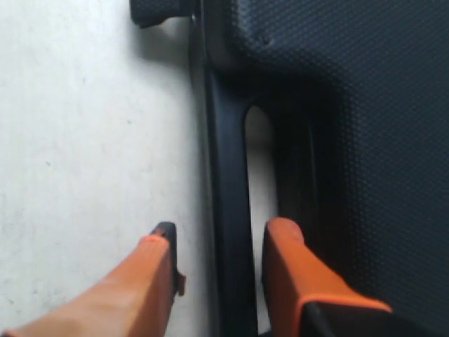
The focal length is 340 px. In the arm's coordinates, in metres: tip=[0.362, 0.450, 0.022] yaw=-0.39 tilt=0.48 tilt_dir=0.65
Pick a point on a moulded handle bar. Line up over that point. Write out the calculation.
Moulded handle bar: pixel (229, 175)
Where the gripper would land: (221, 245)
Error right in the image ≈ 0.000 m
Error up in the image ≈ 0.025 m
Image right, in the arm's axes = (cos(yaw), sin(yaw)) = (cos(-0.39), sin(-0.39)) = (0.925, -0.380)
Image up, in the arm's axes = (-sin(yaw), cos(yaw)) = (0.380, 0.925)
Move = error right × image right + error up × image up = 0.000 × (0.925, -0.380) + 0.025 × (0.380, 0.925) = (0.010, 0.023) m
Target = tip + move = (0.362, 0.450) + (0.010, 0.023) = (0.372, 0.473) m
Distance to move = √(0.010² + 0.023²) = 0.025 m
Lined up already (within 0.02 m)? 0.025 ≥ 0.02, so no
